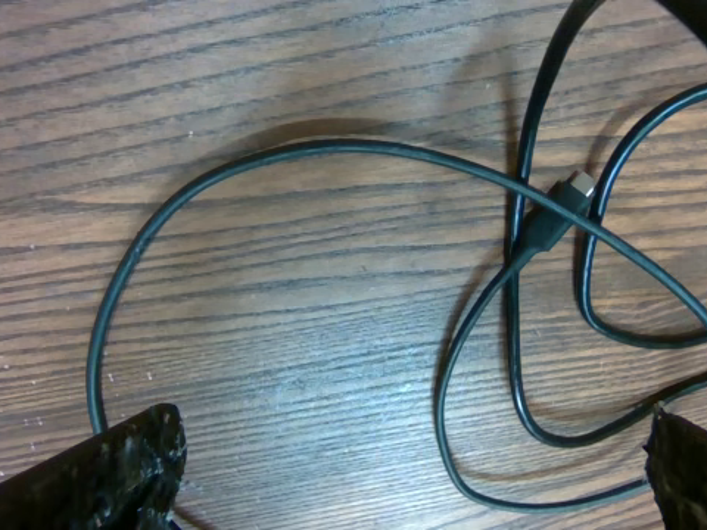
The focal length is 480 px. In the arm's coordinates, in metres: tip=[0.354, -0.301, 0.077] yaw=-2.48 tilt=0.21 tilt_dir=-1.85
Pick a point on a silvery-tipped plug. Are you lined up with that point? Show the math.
Silvery-tipped plug: at (573, 187)
Spot straight below the gripper: (383, 284)
Error right in the picture ≈ 0.066 m
Error up in the picture ≈ 0.035 m
Picture right, in the arm's axes = (cos(yaw), sin(yaw)) = (cos(-2.48), sin(-2.48)) = (-0.789, -0.614)
Picture up, in the arm's axes = (-sin(yaw), cos(yaw)) = (0.614, -0.789)
Move = error right · picture right + error up · picture up = 0.066 · (-0.789, -0.614) + 0.035 · (0.614, -0.789) = (-0.031, -0.068) m
Target = tip + move = (0.354, -0.301) + (-0.031, -0.068) = (0.323, -0.369) m
Distance to move = √((-0.031)² + (-0.068)²) = 0.075 m
Lined up (within 0.02 m)? 0.075 ≥ 0.02, so no
